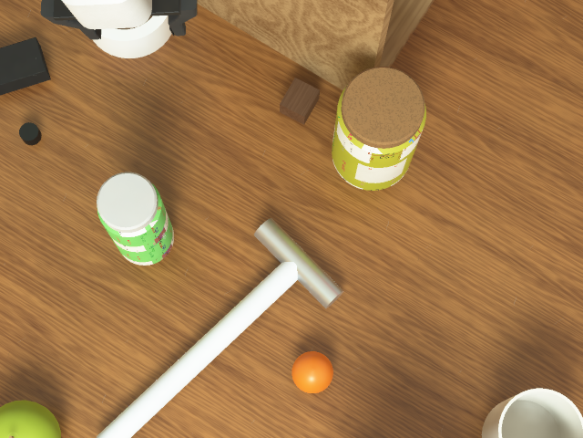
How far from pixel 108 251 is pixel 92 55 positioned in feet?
0.75

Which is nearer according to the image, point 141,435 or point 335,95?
point 141,435

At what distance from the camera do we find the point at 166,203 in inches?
47.11

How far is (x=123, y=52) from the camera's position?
4.013 feet

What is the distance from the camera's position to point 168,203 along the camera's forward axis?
47.11 inches

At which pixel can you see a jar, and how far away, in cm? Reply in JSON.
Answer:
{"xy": [135, 218], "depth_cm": 103.4}

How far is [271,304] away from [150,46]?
12.54 inches

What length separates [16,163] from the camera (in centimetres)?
120.7

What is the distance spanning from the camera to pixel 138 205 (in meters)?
1.04

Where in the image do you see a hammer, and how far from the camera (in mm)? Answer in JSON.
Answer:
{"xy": [230, 326], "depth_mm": 1138}

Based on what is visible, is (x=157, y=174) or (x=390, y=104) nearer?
(x=390, y=104)

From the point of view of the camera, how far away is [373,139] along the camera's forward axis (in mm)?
1055

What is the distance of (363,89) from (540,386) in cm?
36.6

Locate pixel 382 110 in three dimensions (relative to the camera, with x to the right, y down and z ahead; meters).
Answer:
(0.088, -0.105, 1.063)

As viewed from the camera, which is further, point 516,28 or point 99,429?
point 516,28

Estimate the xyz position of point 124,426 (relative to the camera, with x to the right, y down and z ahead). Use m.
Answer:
(-0.169, 0.210, 1.111)

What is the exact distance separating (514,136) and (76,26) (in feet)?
1.77

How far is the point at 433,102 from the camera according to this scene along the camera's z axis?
1.23 m

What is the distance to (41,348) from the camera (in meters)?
1.16
